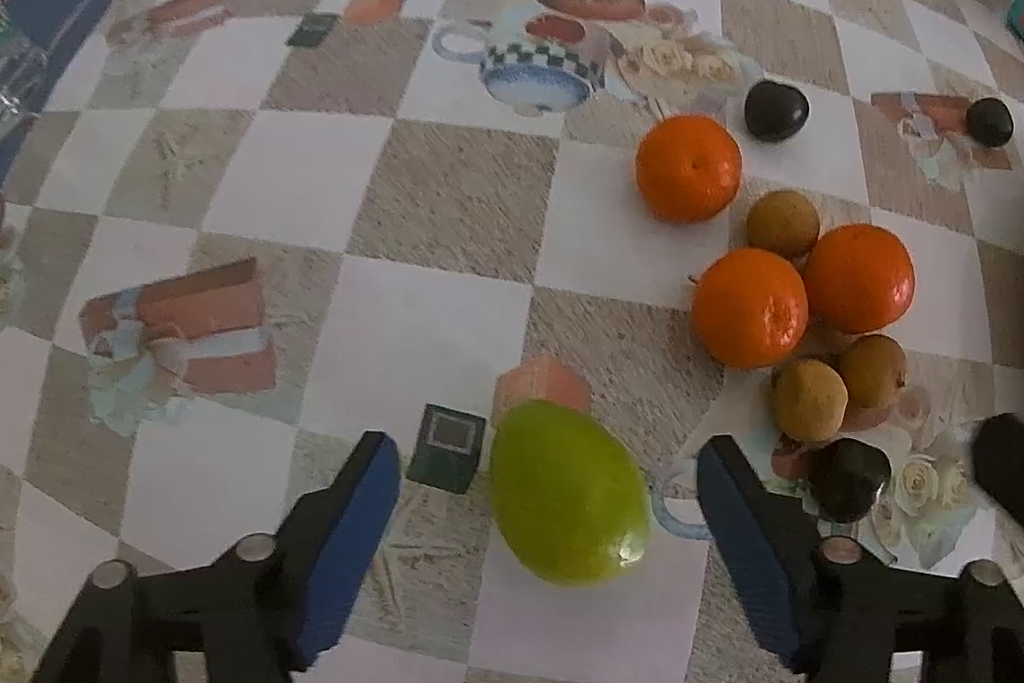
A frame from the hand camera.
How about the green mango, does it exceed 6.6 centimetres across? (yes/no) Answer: no
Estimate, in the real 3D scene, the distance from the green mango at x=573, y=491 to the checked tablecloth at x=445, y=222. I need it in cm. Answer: 10.3 centimetres
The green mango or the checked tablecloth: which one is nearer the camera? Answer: the green mango
